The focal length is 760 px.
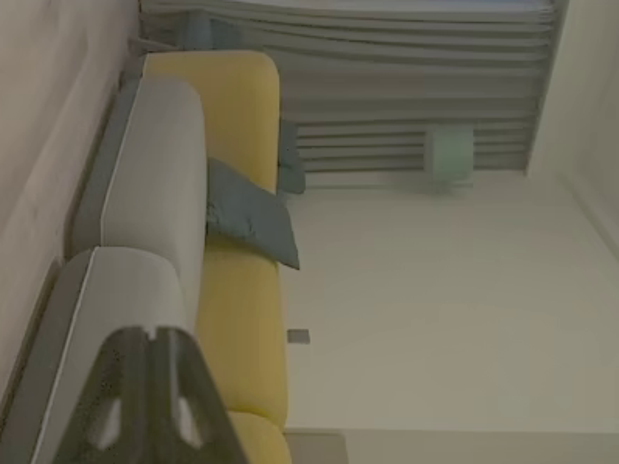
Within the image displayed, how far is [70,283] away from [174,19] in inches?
90.91

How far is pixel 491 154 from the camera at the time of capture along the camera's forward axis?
14.220 ft

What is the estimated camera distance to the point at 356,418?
9.133ft

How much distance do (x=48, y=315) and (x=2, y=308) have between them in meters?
0.214

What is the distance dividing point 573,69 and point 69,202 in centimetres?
281.1

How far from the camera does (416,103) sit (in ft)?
13.604

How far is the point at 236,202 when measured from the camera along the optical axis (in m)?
3.088

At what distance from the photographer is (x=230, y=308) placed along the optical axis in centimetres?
272.0

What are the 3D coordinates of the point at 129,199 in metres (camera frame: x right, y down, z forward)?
(-0.529, -0.096, 2.172)

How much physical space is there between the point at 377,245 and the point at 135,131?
1551mm

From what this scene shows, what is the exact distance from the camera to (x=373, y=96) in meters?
4.111

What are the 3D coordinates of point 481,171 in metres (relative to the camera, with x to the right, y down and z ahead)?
(0.918, -0.330, 4.425)

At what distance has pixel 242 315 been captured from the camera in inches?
106.26

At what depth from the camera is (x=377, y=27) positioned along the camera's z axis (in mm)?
3923

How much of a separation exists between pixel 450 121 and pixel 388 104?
34.3 cm

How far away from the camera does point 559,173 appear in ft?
14.332

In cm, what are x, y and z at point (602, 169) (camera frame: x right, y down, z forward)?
(145.2, -31.0, 416.3)

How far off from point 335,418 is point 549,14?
92.41 inches
